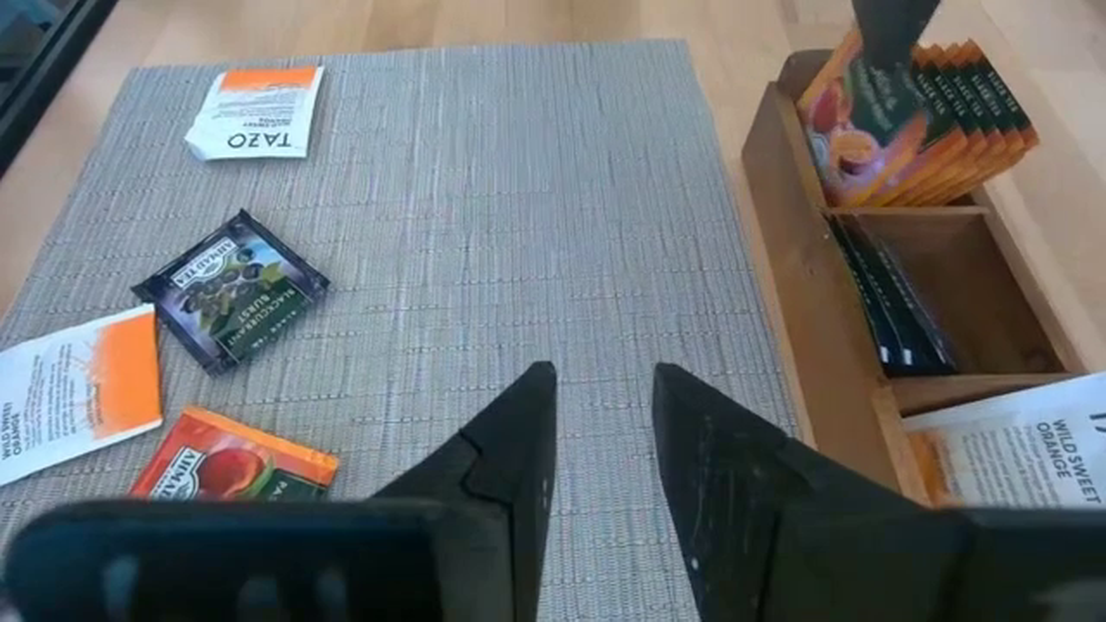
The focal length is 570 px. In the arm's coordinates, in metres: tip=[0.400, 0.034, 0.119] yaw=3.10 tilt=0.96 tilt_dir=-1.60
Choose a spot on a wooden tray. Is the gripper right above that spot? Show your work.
Wooden tray: at (813, 279)
Where the gripper would land: (588, 545)
Error right in the image ≈ 0.096 m
Error up in the image ≈ 0.098 m
Image right, in the arm's axes = (cos(yaw), sin(yaw)) = (cos(3.10), sin(3.10)) = (-0.999, 0.042)
Image up, in the arm's axes = (-sin(yaw), cos(yaw)) = (-0.042, -0.999)
Move = error right * image right + error up * image up = 0.096 * (-0.999, 0.042) + 0.098 * (-0.042, -0.999) = (-0.100, -0.094) m
Goal = tip + move = (0.400, 0.034) + (-0.100, -0.094) = (0.300, -0.060) m
Length of the move = sqrt((-0.100)^2 + (-0.094)^2) = 0.137 m
Lined up (within 0.02 m)? 0.137 >= 0.02, so no
